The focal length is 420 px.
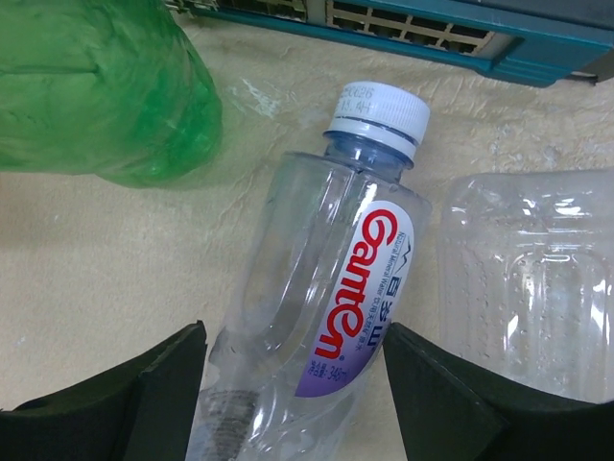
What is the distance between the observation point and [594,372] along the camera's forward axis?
12.6 cm

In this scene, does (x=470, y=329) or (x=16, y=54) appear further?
(x=470, y=329)

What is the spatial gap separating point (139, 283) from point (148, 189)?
0.041m

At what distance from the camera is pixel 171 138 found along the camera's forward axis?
0.128 metres

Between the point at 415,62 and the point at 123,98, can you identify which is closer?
the point at 123,98

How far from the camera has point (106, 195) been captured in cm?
18.1

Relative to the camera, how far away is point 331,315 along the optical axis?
4.91 inches

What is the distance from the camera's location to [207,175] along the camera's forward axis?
0.178m

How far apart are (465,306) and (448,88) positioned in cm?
9.1

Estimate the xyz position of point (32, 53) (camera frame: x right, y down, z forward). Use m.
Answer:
(-0.047, -0.030, 0.070)

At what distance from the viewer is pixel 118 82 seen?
0.282 ft

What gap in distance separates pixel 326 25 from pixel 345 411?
0.474 ft

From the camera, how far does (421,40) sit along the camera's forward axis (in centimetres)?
15.8

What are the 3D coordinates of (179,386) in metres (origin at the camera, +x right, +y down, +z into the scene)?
(-0.034, 0.042, 0.111)

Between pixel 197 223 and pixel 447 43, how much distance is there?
12.3 cm

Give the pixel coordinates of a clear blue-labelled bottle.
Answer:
(318, 288)

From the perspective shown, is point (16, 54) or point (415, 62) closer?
point (16, 54)

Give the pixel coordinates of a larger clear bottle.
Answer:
(548, 279)

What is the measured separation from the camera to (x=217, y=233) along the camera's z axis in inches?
7.04
